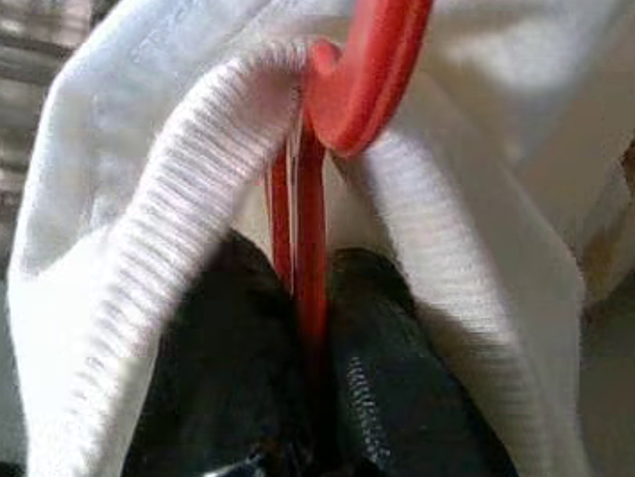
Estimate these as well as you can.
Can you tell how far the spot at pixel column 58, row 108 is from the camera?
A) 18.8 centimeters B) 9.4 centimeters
B
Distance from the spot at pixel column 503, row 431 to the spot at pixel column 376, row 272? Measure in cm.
2.1 centimeters.
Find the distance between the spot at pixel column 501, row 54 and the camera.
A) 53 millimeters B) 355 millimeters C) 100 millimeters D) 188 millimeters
C
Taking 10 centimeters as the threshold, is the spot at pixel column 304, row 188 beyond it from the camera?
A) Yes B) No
B
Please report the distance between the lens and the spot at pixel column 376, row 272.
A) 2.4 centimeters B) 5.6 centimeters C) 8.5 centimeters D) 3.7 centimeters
C
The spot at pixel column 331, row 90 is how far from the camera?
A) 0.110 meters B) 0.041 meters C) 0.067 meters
C
